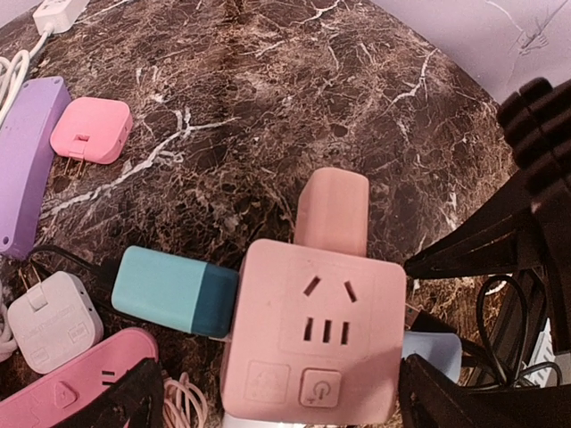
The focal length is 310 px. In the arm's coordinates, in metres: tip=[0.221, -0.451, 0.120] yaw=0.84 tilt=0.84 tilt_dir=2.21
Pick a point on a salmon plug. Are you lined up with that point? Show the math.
Salmon plug: pixel (332, 209)
Going straight down, the gripper lands at: (285, 377)
Offset right in the picture ≈ 0.021 m
Offset up in the picture ≈ 0.065 m
Picture right, in the arm's axes = (cos(yaw), sin(yaw)) = (cos(0.84), sin(0.84)) = (0.667, 0.745)
Picture up, in the arm's axes = (-sin(yaw), cos(yaw)) = (-0.745, 0.667)
Move = offset right × picture right + offset up × picture up = 0.021 × (0.667, 0.745) + 0.065 × (-0.745, 0.667) = (-0.034, 0.059) m
New position = tip + move = (0.221, -0.451) + (-0.034, 0.059) = (0.187, -0.392) m
Distance to move = √((-0.034)² + 0.059²) = 0.068 m
Lined up (within 0.02 m)? 0.068 ≥ 0.02, so no
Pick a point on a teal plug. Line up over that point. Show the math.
Teal plug: pixel (170, 290)
Going straight down, the gripper lands at: (285, 377)
Offset right in the picture ≈ -0.039 m
Offset up in the picture ≈ 0.029 m
Picture right, in the arm's axes = (cos(yaw), sin(yaw)) = (cos(0.84), sin(0.84)) = (0.667, 0.745)
Picture up, in the arm's axes = (-sin(yaw), cos(yaw)) = (-0.745, 0.667)
Move = offset right × picture right + offset up × picture up = -0.039 × (0.667, 0.745) + 0.029 × (-0.745, 0.667) = (-0.048, -0.010) m
New position = tip + move = (0.221, -0.451) + (-0.048, -0.010) = (0.173, -0.461) m
Distance to move = √((-0.048)² + (-0.010)²) = 0.049 m
Lined up to begin with (within 0.02 m)? 0.049 ≥ 0.02, so no
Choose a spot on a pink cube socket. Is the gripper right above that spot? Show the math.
Pink cube socket: pixel (322, 330)
Going straight down, the gripper lands at: (285, 377)
Offset right in the picture ≈ 0.010 m
Offset up in the picture ≈ 0.016 m
Picture right, in the arm's axes = (cos(yaw), sin(yaw)) = (cos(0.84), sin(0.84)) = (0.667, 0.745)
Picture up, in the arm's axes = (-sin(yaw), cos(yaw)) = (-0.745, 0.667)
Move = offset right × picture right + offset up × picture up = 0.010 × (0.667, 0.745) + 0.016 × (-0.745, 0.667) = (-0.005, 0.018) m
New position = tip + move = (0.221, -0.451) + (-0.005, 0.018) = (0.216, -0.433) m
Distance to move = √((-0.005)² + 0.018²) = 0.019 m
Lined up (within 0.02 m)? 0.019 < 0.02, so yes
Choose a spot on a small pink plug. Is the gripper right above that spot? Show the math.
Small pink plug: pixel (90, 129)
Going straight down, the gripper lands at: (285, 377)
Offset right in the picture ≈ -0.137 m
Offset up in the picture ≈ 0.160 m
Picture right, in the arm's axes = (cos(yaw), sin(yaw)) = (cos(0.84), sin(0.84)) = (0.667, 0.745)
Picture up, in the arm's axes = (-sin(yaw), cos(yaw)) = (-0.745, 0.667)
Move = offset right × picture right + offset up × picture up = -0.137 × (0.667, 0.745) + 0.160 × (-0.745, 0.667) = (-0.211, 0.005) m
New position = tip + move = (0.221, -0.451) + (-0.211, 0.005) = (0.010, -0.446) m
Distance to move = √((-0.211)² + 0.005²) = 0.211 m
Lined up (within 0.02 m)? 0.211 ≥ 0.02, so no
